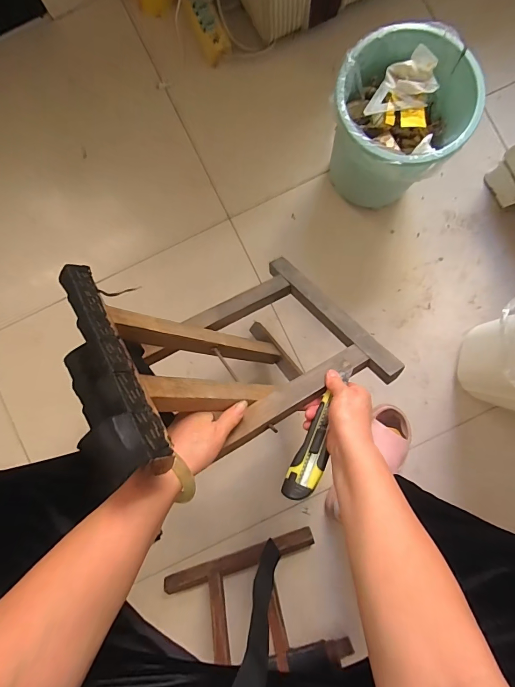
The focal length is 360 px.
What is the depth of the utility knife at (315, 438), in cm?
45.0
